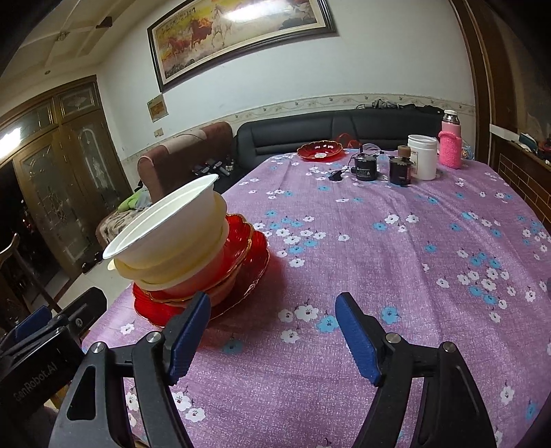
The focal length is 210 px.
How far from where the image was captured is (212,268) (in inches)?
7.76

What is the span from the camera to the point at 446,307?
17.6 cm

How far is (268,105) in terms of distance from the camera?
161.6cm

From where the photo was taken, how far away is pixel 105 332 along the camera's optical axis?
0.23 meters

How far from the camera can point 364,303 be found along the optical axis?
220 mm

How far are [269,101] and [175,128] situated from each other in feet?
3.87

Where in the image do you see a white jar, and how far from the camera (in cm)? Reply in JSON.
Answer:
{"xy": [421, 156], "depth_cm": 39.8}

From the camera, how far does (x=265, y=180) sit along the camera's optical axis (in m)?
0.60

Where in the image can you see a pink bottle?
(450, 145)

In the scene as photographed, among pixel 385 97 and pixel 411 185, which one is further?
pixel 385 97

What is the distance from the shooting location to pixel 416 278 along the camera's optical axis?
0.713 ft

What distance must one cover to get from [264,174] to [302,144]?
1003 millimetres

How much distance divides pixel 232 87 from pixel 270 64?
0.43 m

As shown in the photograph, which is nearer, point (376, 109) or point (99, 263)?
point (376, 109)

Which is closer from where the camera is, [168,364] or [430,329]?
[168,364]

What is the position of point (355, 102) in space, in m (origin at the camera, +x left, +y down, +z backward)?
(-0.681, -1.101, -1.366)

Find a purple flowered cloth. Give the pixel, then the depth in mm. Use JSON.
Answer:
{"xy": [395, 248], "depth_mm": 278}

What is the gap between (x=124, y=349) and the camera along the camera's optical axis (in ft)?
0.20

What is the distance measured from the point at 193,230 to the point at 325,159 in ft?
1.90

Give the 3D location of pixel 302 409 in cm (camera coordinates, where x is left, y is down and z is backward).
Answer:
(-2.7, 15.0, -14.0)
